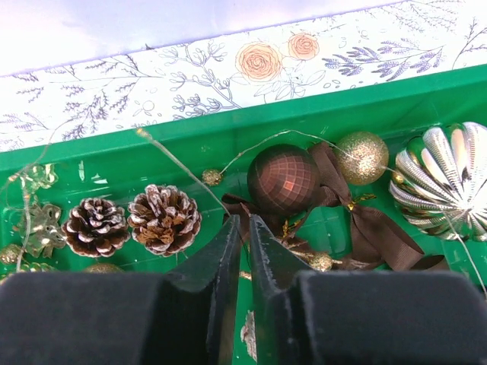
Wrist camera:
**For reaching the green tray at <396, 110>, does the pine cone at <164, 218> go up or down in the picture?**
up

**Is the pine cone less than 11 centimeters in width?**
Yep

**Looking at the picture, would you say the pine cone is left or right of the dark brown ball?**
left

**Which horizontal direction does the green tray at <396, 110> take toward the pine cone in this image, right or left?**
left

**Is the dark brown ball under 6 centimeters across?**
Yep

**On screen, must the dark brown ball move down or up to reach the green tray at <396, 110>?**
up

